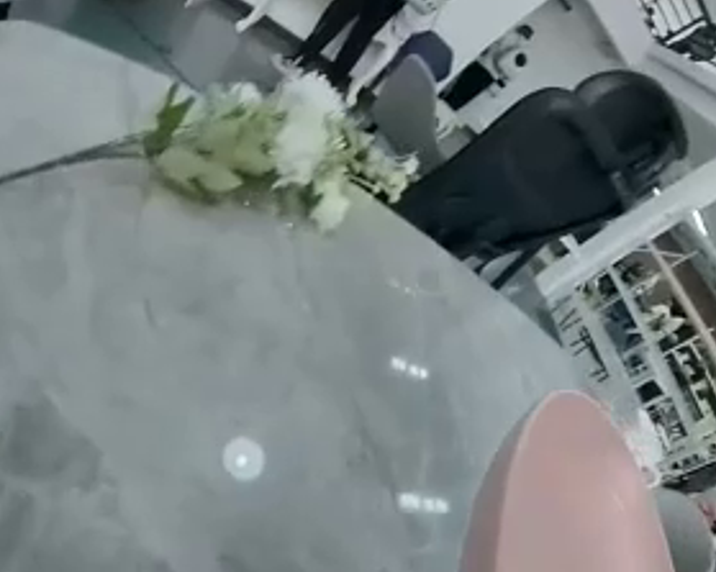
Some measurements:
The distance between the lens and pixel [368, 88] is 10.5 feet.
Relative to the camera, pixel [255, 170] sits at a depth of 1.0 feet.
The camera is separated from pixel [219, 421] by 0.7 feet.
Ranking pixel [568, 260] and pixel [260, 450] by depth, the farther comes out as pixel [568, 260].
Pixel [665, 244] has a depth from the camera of 10.5 feet.
